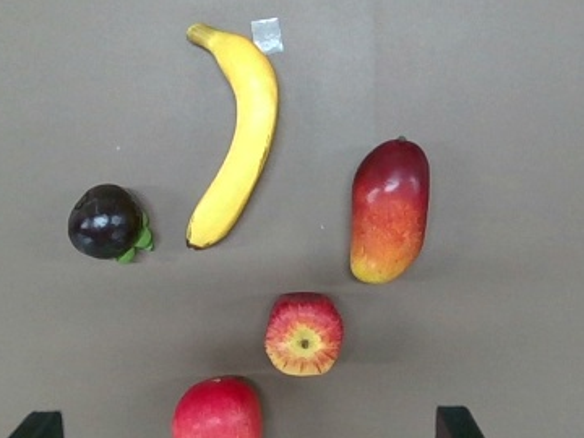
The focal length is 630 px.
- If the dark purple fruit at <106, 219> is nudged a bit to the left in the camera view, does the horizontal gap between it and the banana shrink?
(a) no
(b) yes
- a
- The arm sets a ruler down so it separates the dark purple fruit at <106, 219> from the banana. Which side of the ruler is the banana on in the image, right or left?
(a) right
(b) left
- a
